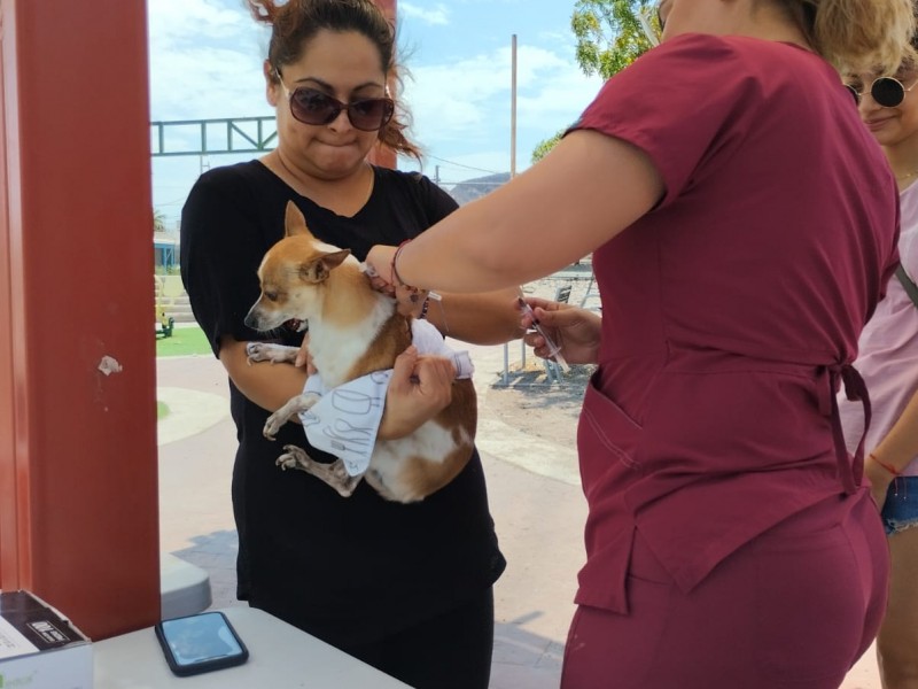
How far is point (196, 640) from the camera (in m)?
1.160
